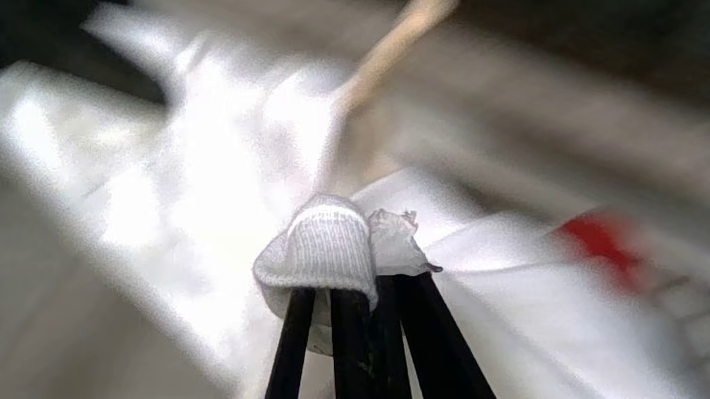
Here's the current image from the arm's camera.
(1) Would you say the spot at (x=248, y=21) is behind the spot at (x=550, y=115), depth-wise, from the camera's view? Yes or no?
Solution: Yes.
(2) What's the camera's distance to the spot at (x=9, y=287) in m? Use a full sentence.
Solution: The spot at (x=9, y=287) lies at roughly 1.051 metres from the camera.
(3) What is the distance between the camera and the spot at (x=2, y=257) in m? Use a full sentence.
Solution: Looking through the camera, the spot at (x=2, y=257) is about 1.079 metres away.
